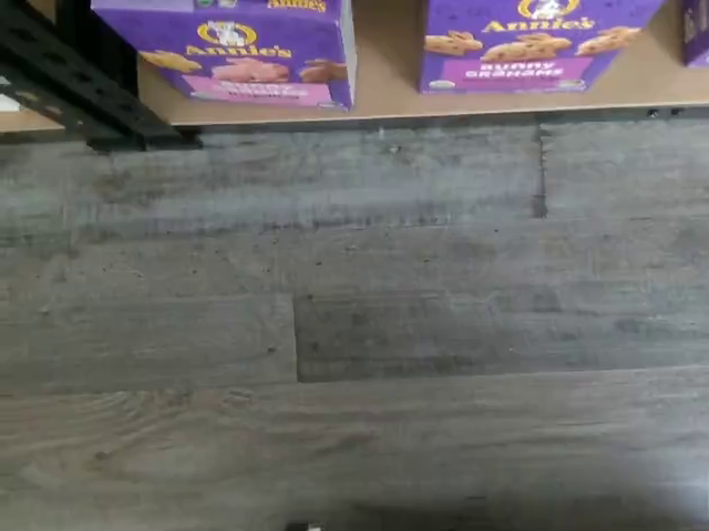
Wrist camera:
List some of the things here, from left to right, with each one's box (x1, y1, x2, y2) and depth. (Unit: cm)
- metal shelf: [0, 0, 194, 149]; 42.0 cm
- purple snack box: [92, 0, 357, 108]; 42.1 cm
- purple snack box: [420, 0, 662, 94]; 44.9 cm

